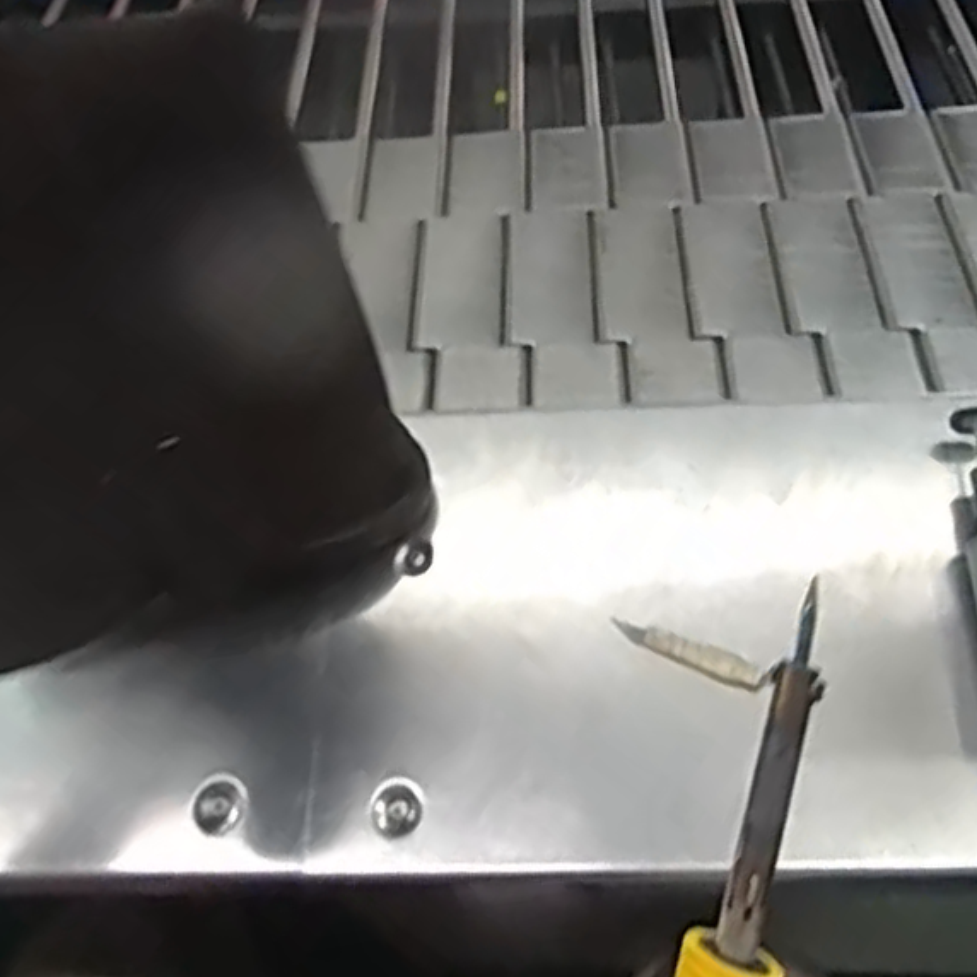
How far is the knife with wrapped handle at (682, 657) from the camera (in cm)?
50.1
